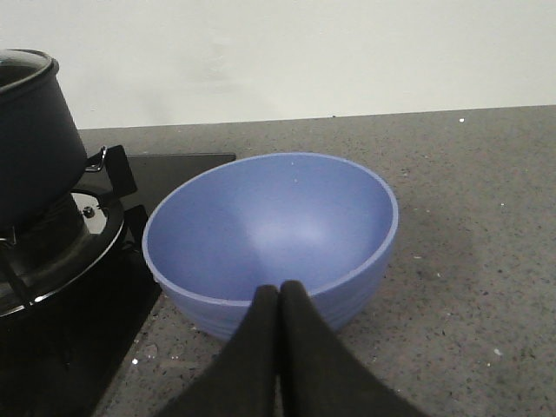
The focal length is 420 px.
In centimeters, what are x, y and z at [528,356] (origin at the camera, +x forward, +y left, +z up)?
(23.1, -13.3, -8.5)

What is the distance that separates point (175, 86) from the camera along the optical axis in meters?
0.561

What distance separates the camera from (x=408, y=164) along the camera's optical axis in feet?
1.368

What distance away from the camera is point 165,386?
0.244 meters

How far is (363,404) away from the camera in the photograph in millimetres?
62

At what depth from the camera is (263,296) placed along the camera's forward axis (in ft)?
0.338

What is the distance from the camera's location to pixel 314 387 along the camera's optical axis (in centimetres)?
6.7

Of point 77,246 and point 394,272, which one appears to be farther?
point 77,246

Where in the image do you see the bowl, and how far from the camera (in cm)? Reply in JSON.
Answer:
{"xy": [270, 240], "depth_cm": 31.8}

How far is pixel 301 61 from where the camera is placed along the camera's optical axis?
1.705 ft

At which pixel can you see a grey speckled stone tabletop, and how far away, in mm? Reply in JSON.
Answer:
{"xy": [469, 217], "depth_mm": 335}

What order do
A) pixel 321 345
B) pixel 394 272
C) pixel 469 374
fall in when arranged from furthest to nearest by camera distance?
pixel 394 272 → pixel 469 374 → pixel 321 345

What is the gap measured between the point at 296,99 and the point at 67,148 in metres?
0.304

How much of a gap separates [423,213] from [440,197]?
2.7 cm

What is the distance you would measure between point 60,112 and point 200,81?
0.262 m

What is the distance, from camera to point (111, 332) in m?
0.280

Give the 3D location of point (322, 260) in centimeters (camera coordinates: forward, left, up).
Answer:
(29.9, -2.9, -4.3)

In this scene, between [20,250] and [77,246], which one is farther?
[77,246]

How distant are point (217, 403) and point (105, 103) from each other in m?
0.598
